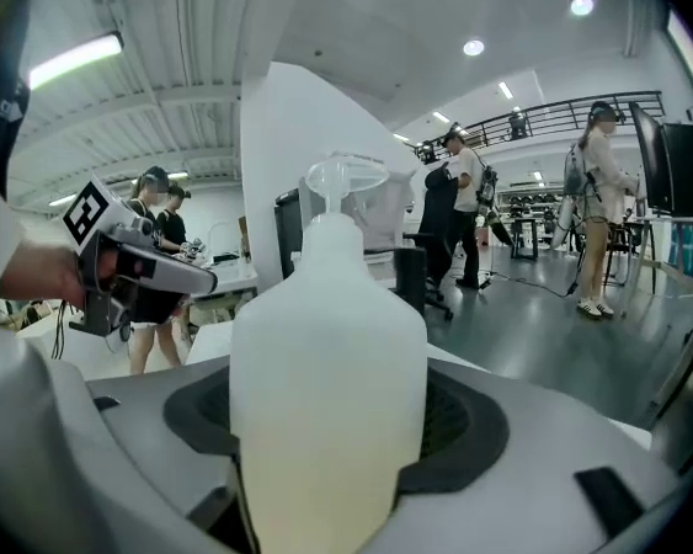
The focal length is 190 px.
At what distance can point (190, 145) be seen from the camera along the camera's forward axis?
2223 millimetres

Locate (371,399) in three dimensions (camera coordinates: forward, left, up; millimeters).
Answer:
(58, -9, -41)

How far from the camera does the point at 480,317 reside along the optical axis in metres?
1.292

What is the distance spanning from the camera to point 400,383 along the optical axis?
6.1 centimetres

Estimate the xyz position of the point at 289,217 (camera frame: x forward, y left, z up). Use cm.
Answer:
(141.1, 45.3, 48.1)

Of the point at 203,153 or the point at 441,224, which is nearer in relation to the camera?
the point at 441,224

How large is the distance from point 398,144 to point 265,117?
291.6 centimetres

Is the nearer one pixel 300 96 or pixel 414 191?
pixel 300 96

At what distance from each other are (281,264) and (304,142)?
1869 millimetres

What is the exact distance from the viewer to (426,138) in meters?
5.374

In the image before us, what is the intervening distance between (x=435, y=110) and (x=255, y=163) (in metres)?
6.250

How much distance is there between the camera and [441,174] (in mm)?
1187

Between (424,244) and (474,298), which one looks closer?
(424,244)

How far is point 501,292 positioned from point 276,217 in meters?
2.319

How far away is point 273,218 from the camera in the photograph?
1542mm

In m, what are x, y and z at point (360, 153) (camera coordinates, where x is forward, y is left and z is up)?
(2.746, -0.257, 2.052)

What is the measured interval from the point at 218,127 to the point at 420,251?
3621mm

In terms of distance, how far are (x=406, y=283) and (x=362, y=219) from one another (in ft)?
1.840

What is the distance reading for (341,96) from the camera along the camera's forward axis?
8.051 feet

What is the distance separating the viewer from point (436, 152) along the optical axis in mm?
5099

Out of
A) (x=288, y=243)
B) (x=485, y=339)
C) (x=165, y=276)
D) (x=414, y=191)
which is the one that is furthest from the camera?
(x=414, y=191)

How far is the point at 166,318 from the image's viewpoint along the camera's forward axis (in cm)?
15.6

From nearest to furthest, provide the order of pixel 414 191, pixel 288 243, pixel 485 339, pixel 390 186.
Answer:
pixel 390 186, pixel 485 339, pixel 288 243, pixel 414 191
